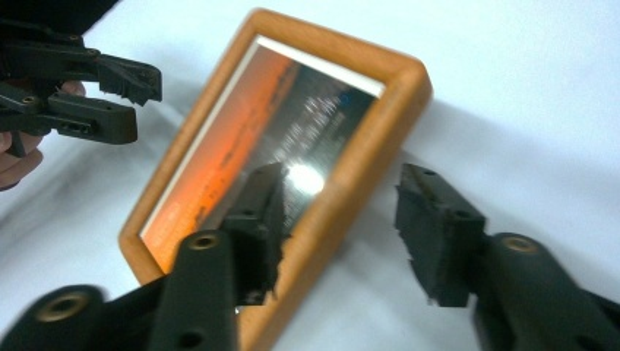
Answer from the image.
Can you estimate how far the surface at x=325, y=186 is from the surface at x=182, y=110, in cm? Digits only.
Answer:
18.4
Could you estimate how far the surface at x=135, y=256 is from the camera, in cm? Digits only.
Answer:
17.9
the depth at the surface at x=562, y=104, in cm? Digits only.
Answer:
15.8
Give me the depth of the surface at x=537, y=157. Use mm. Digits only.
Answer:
151
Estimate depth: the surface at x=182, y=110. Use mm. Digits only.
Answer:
267
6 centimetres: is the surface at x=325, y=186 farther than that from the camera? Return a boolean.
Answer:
True
